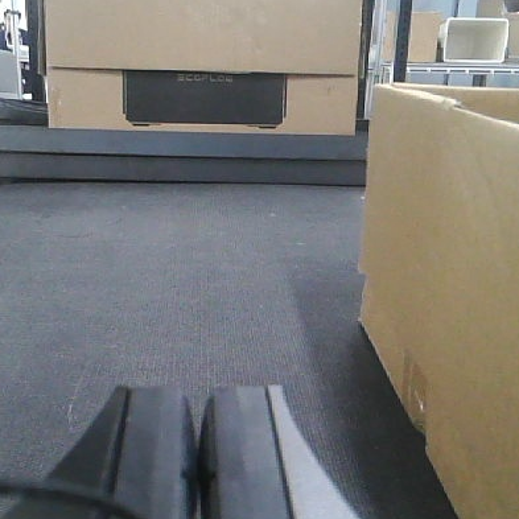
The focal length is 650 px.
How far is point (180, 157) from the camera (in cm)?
97.2
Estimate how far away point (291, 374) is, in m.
0.46
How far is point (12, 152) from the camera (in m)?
0.96
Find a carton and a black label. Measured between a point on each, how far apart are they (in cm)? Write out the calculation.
Carton: pixel (478, 336), depth ≈ 28.9 cm
Black label: pixel (205, 101), depth ≈ 96.5 cm
Difference across the image ≈ 26.8 cm
Depth difference = 96.5 − 28.9 = 67.6 cm
Total distance = √(difference across the image² + depth difference²) = √(26.8² + 67.6²) = 72.7 cm
